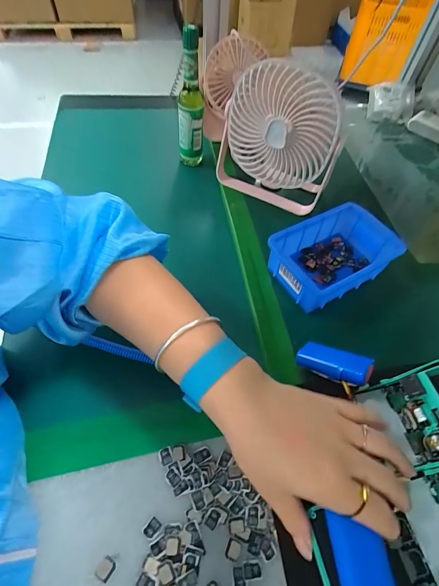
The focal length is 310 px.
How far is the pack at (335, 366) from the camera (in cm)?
31.1
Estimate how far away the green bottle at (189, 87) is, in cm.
48.0
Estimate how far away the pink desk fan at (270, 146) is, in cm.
43.9
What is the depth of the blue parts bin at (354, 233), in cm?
39.4
